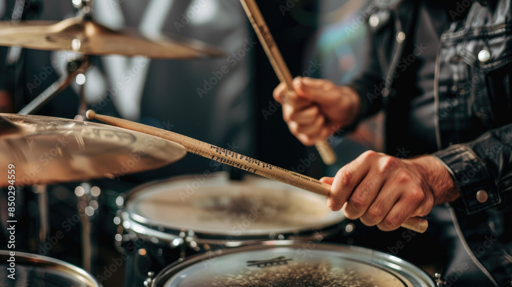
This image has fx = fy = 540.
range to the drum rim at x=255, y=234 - 70.7 centimetres
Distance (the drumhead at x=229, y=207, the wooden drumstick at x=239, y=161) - 32.7 centimetres
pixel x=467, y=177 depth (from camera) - 65.7 centimetres
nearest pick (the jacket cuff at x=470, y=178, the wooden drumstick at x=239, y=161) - the wooden drumstick
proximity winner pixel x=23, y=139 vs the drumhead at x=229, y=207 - pixel x=23, y=139
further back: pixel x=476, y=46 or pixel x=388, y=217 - pixel x=476, y=46
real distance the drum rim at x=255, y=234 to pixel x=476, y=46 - 43.4 centimetres
